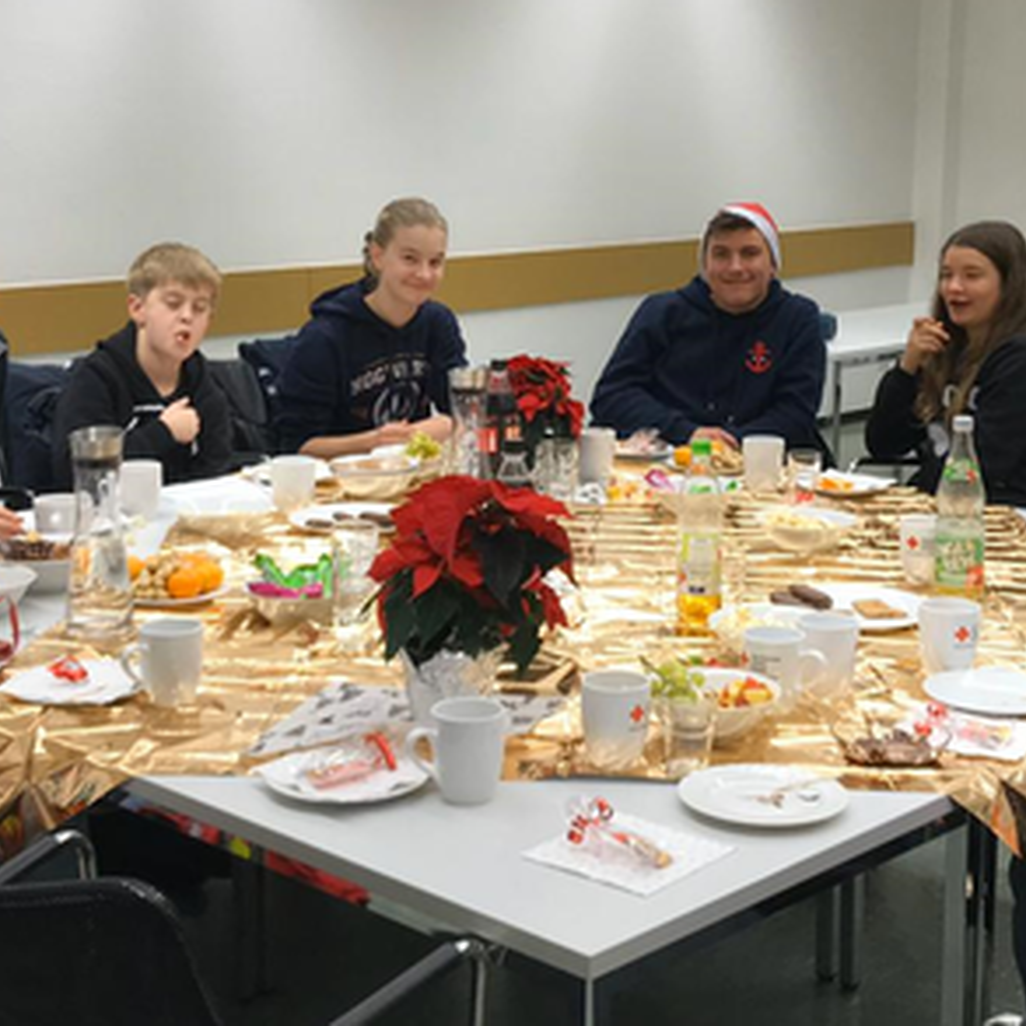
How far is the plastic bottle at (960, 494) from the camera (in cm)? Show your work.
Edges: (966, 414), (960, 597)
Real size ≈ 28.5 cm
Size in pixels = √((966 - 960)² + (597 - 414)²) = 183 px
Focal length ≈ 1890 px
Depth = focal length · real size / size in pixels = 1890 · 28.5 / 183 = 294.3 cm
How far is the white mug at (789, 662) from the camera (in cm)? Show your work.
Edges: (745, 661), (826, 661)
Real size ≈ 10.1 cm
Size in pixels = 826 - 745 = 81 px
Depth = focal length · real size / size in pixels = 1890 · 10.1 / 81 = 235.7 cm
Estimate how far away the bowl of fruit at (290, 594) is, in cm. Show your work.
Edges: (246, 586), (334, 586)
Real size ≈ 12.8 cm
Size in pixels = 334 - 246 = 88 px
Depth = focal length · real size / size in pixels = 1890 · 12.8 / 88 = 274.9 cm
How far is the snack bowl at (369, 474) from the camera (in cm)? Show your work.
Edges: (335, 482), (416, 468)
Real size ≈ 16.5 cm
Size in pixels = √((416 - 335)² + (482 - 468)²) = 82 px
Depth = focal length · real size / size in pixels = 1890 · 16.5 / 82 = 380.3 cm
